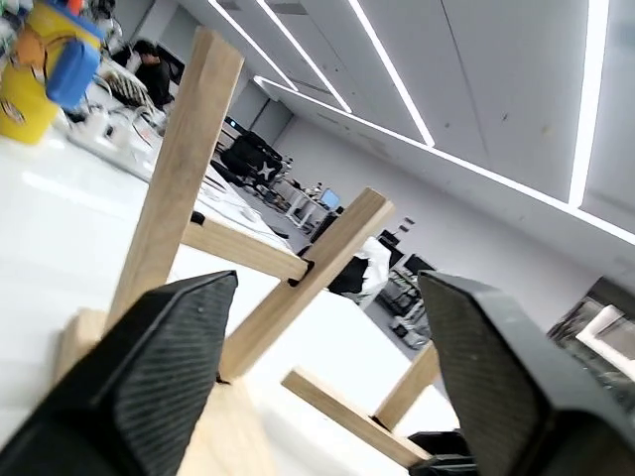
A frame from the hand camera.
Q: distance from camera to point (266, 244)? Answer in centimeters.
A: 23.5 centimeters
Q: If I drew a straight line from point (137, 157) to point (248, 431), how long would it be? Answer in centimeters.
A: 62.6 centimeters
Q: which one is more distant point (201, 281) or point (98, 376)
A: Point (201, 281)
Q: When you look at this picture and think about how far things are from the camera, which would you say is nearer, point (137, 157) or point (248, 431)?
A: Point (248, 431)
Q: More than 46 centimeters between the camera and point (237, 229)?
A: Nope
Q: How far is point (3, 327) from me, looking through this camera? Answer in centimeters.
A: 20.4 centimeters
